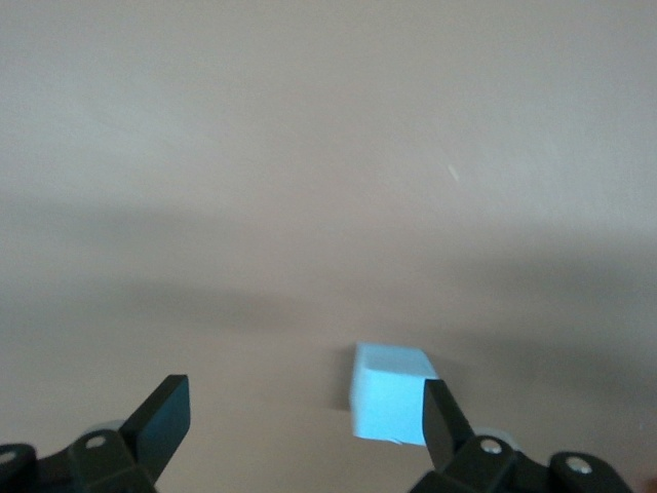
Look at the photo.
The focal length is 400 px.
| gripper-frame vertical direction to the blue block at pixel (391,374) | down |
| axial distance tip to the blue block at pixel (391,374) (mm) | 137 |
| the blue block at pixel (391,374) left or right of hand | right |
